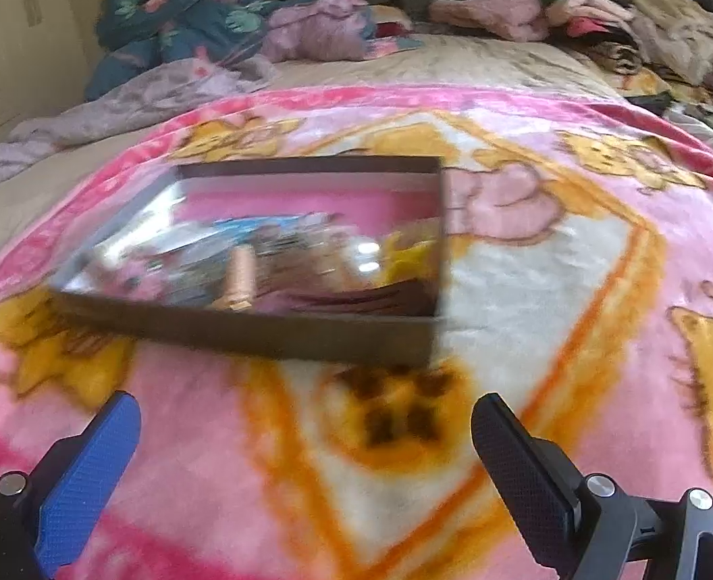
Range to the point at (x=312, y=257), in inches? 11.2 in
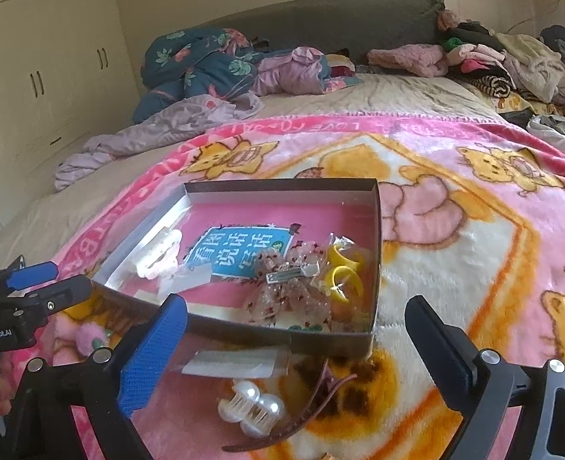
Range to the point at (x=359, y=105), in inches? 33.3 in
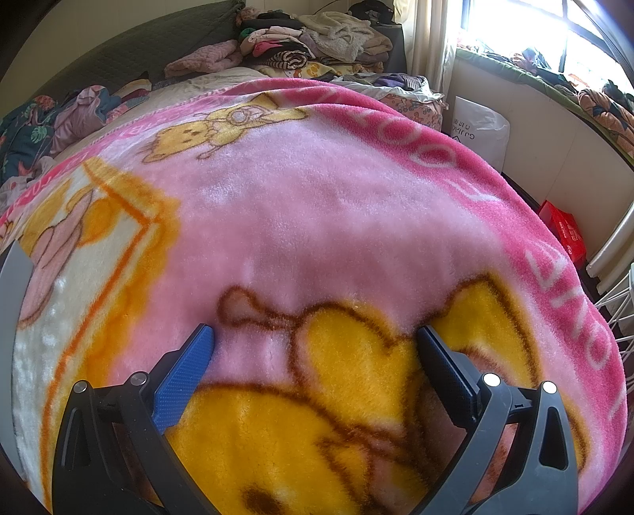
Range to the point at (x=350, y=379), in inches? 3.3 in
